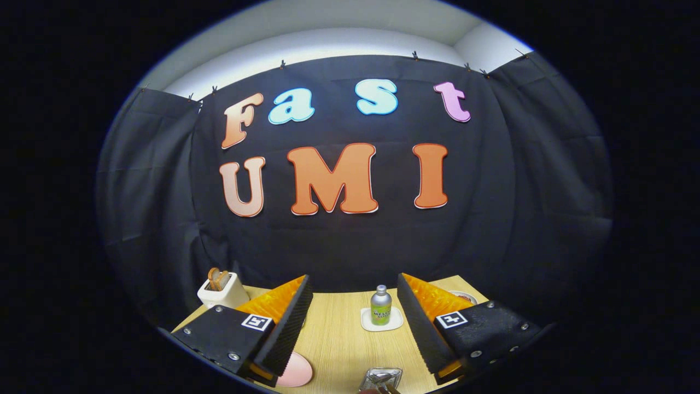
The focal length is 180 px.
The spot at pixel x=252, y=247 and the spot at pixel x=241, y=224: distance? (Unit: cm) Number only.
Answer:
14.8
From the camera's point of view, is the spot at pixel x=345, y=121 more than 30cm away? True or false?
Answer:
True
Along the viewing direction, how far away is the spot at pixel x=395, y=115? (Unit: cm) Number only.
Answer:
68.4
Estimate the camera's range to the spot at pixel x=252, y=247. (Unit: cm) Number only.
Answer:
80.4
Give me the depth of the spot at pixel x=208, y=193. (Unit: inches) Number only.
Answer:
30.7
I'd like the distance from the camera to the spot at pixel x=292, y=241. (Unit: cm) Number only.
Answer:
77.0
